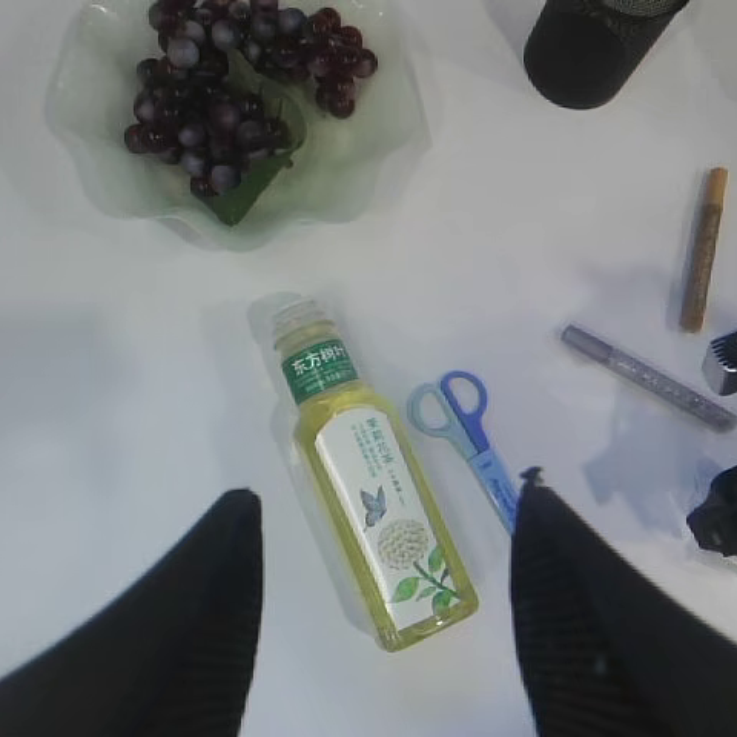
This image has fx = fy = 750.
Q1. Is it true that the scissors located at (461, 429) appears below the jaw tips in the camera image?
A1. no

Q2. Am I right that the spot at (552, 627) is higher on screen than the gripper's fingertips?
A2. no

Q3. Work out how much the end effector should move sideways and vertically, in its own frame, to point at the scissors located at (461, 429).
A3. 51 mm right, then 154 mm down

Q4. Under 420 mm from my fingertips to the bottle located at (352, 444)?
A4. yes

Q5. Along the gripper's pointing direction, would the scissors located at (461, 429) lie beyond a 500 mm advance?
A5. no

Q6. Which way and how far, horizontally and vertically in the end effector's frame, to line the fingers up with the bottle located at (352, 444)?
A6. 17 mm left, then 131 mm down

